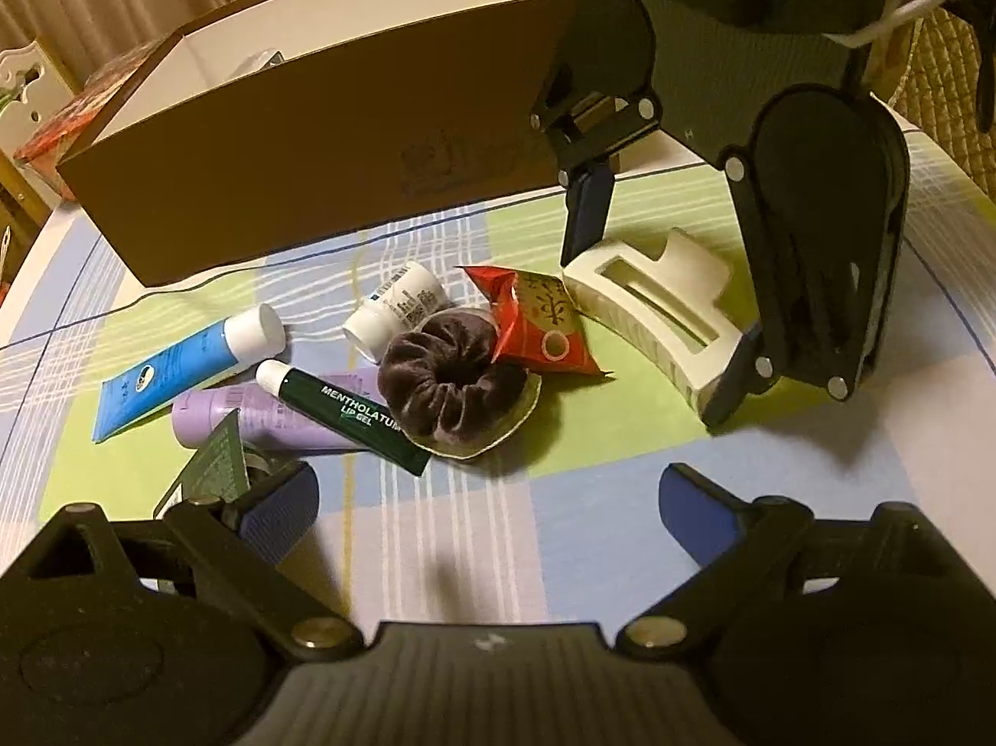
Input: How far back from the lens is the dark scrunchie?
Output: Maybe 205 millimetres.
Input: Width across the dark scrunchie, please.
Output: That'd be about 47 millimetres.
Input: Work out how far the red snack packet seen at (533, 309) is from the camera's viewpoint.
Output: About 227 millimetres.
